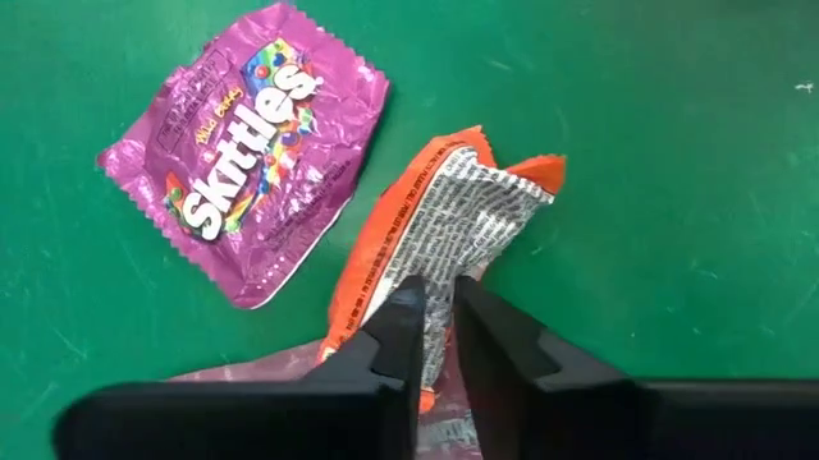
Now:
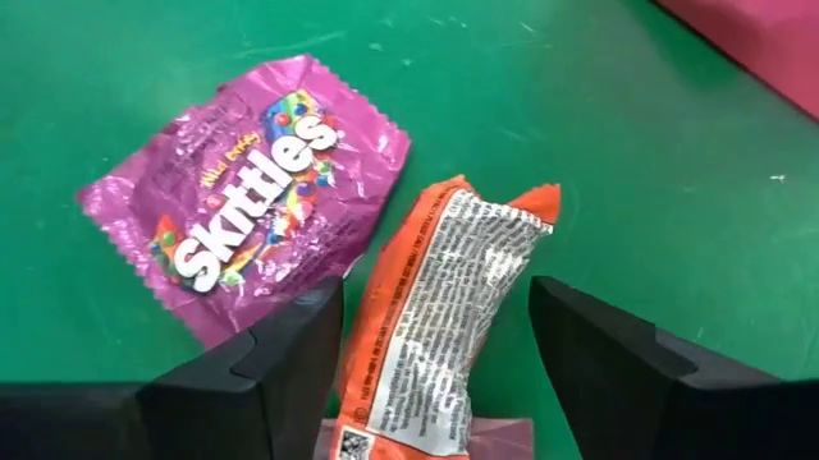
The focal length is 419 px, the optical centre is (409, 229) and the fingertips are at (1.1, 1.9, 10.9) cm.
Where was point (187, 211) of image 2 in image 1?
[188, 167]
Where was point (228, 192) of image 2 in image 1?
[221, 147]
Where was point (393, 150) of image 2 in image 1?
[372, 92]
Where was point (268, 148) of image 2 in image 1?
[251, 102]
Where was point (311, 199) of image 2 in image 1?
[296, 149]
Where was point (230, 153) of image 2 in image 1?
[219, 110]
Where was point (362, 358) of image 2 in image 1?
[352, 293]
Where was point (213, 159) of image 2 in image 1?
[204, 116]
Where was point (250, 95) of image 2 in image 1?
[231, 50]
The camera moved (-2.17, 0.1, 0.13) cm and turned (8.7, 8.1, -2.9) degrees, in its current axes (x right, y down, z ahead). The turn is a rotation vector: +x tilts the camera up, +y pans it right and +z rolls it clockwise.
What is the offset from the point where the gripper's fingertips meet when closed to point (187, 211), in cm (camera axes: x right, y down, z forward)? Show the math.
Match in image 1: (188, 167)
Lens distortion: small
Without the rotation = (188, 167) rotated by (-8.7, -8.1, 2.9) degrees = (112, 215)
Shift in x = 112 - 187 = -75 px
Pixels from centre = 112 - 409 = -297 px
Depth = (focal length · move right - pixels from centre · move ahead) / shift = (419 · (-2.17) - (-297) · 0.13) / (-75) = (-909.23 - (-38.61)) / (-75) = -870.62 / (-75) = 11.6 cm
Right of the camera = (x - centre x) · depth / focal length = (187 - 409) · 11.6 / 419 = -6.1 cm
Down from the camera = (y - centre y) · depth / focal length = (211 - 229) · 11.6 / 419 = -0.5 cm
From the fingertips = (right, down, depth) - fingertips = (-6.1, -0.5, 11.6) - (1.1, 1.9, 10.9) = (-7.2, -2.4, 0.7) cm
Is that point where the fingertips would close? no
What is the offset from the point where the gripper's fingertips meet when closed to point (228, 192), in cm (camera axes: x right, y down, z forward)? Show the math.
Match in image 1: (221, 147)
Lens distortion: small
Without the rotation = (221, 147) rotated by (-8.7, -8.1, 2.9) degrees = (153, 197)
Shift in x = 153 - 228 = -75 px
Pixels from centre = 153 - 409 = -256 px
Depth = (focal length · move right - pixels from centre · move ahead) / shift = (419 · (-2.17) - (-256) · 0.13) / (-75) = (-909.23 - (-33.28)) / (-75) = -875.95 / (-75) = 11.7 cm
Right of the camera = (x - centre x) · depth / focal length = (228 - 409) · 11.7 / 419 = -5.1 cm
Down from the camera = (y - centre y) · depth / focal length = (192 - 229) · 11.7 / 419 = -1.0 cm
From the fingertips = (right, down, depth) - fingertips = (-5.1, -1.0, 11.7) - (1.1, 1.9, 10.9) = (-6.2, -2.9, 0.8) cm
Is that point where the fingertips would close? no
